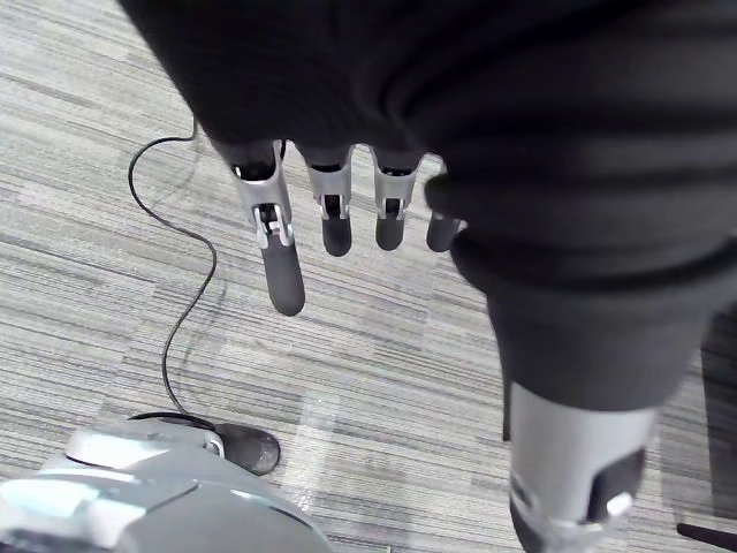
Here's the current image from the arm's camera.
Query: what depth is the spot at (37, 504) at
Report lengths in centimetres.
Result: 15.8 centimetres
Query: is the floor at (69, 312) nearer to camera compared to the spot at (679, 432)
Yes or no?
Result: yes
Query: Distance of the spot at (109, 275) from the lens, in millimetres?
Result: 543 millimetres
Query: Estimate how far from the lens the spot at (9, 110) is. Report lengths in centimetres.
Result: 55.9 centimetres
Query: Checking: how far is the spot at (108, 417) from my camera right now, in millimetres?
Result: 499 millimetres
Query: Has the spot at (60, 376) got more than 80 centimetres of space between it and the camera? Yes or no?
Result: no
